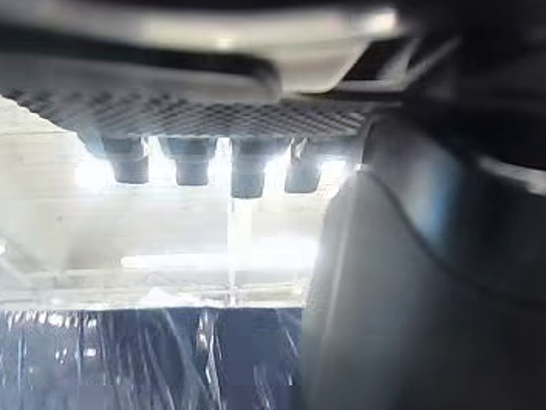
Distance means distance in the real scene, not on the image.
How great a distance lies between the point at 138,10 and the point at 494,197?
0.037 metres

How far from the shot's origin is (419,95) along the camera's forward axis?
5.4 cm

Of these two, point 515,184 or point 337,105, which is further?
point 337,105

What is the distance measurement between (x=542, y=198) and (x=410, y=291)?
0.047 feet

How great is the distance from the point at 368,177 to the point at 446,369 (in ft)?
0.070

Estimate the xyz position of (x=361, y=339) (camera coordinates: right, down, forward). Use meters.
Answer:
(0.010, 0.015, 0.052)

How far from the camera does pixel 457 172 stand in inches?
1.75

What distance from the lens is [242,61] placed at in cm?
5.2

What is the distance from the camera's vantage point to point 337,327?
55mm

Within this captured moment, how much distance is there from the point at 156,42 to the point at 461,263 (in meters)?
0.037

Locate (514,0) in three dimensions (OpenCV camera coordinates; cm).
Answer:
(2.2, -1.9, 4.7)

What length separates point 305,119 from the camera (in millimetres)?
70

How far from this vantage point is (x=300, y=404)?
0.064 metres

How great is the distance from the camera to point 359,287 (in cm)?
5.3

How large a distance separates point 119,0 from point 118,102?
0.071 feet

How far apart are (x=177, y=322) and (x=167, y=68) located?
2.46 inches

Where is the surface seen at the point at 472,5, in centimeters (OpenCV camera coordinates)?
(1.8, -1.9, 4.7)

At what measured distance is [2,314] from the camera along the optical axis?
9.7cm

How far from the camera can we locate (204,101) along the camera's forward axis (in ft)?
0.204
